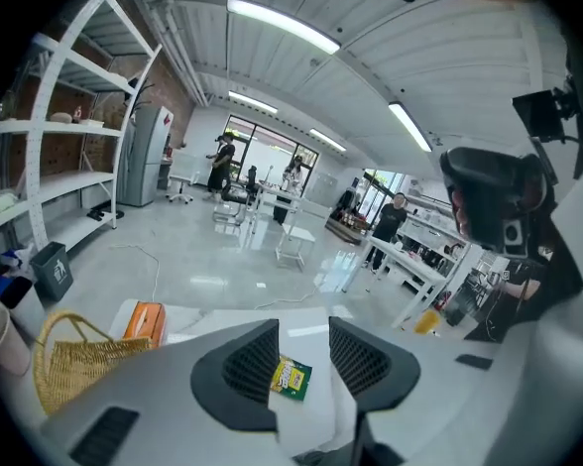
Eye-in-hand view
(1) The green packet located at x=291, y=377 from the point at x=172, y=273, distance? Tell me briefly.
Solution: About 1.21 meters, straight-line.
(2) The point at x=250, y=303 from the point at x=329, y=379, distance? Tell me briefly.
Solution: About 0.86 meters, straight-line.
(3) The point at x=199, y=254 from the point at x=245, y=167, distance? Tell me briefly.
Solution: About 4.38 meters, straight-line.
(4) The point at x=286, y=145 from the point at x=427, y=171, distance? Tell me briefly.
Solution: About 4.42 meters, straight-line.
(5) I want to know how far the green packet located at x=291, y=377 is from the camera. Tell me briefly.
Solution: 0.33 meters.
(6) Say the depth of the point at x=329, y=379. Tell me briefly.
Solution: Close to 0.35 meters.
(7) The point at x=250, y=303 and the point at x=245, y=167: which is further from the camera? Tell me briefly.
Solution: I'd go with the point at x=245, y=167.
